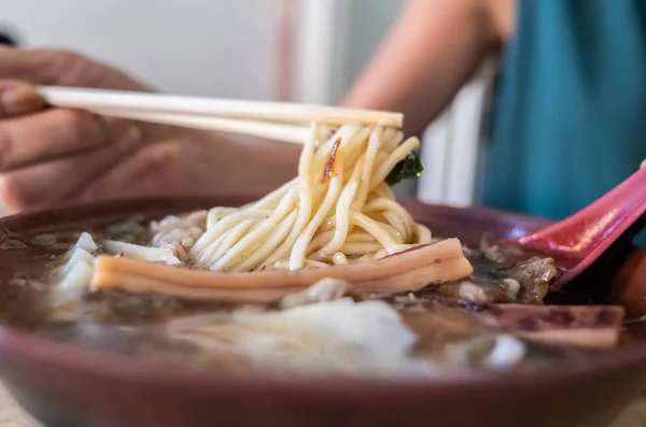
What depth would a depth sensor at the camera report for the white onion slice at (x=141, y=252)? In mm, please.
349
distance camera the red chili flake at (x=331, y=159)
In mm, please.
382
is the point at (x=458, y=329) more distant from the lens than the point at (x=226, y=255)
no
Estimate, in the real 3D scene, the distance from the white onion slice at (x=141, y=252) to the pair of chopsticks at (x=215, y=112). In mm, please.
84
